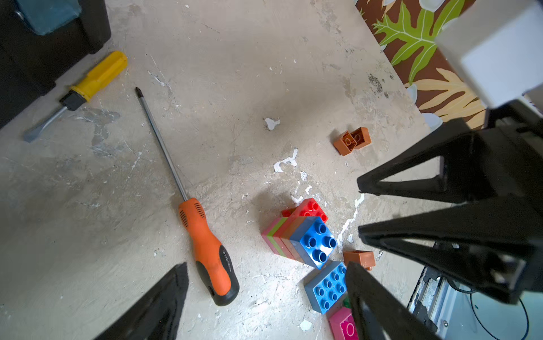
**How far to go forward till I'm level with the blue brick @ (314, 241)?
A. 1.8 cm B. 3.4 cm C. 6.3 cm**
C

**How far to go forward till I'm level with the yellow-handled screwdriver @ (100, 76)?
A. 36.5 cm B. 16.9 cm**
B

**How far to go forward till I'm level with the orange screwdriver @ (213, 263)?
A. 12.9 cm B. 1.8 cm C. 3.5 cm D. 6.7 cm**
D

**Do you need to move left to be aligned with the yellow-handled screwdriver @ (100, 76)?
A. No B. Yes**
B

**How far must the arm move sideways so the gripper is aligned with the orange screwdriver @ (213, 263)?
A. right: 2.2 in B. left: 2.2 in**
B

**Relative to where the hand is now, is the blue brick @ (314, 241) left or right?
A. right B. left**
A

